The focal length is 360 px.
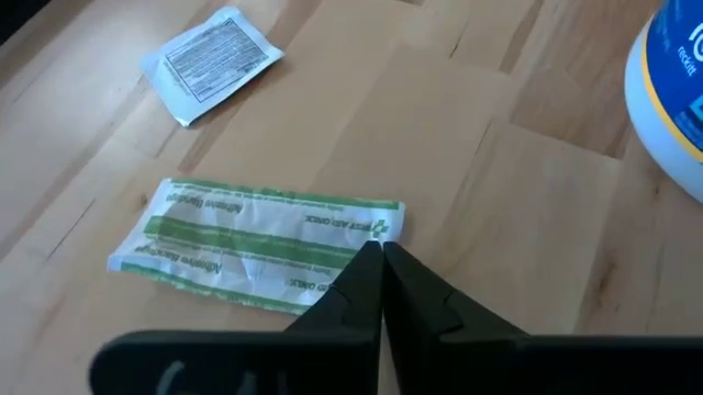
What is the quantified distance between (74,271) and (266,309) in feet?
0.26

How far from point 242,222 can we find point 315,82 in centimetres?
6.8

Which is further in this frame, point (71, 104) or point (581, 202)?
point (71, 104)

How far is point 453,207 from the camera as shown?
0.405ft

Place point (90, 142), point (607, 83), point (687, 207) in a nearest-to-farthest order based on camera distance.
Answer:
1. point (687, 207)
2. point (607, 83)
3. point (90, 142)

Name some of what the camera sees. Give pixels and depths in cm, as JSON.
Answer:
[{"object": "tabletop", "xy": [527, 198], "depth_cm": 12.1}, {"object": "square packet", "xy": [211, 61], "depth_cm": 16.1}, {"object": "strip packet", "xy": [258, 240], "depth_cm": 12.4}]

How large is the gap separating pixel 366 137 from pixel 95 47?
15.2 cm

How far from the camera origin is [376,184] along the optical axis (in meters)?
0.13

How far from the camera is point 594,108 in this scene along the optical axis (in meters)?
0.13

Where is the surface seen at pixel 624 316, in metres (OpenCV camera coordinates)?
(0.080, 0.034, 0.104)

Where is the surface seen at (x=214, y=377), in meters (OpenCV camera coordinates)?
(-0.014, 0.018, 0.036)

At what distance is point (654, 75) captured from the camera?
0.11 metres

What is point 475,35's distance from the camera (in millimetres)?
152

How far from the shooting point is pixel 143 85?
165 millimetres

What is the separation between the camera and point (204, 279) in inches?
4.76

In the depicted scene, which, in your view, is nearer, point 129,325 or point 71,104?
point 129,325

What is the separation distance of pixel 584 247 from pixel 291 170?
0.10m

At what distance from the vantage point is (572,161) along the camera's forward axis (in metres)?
0.12
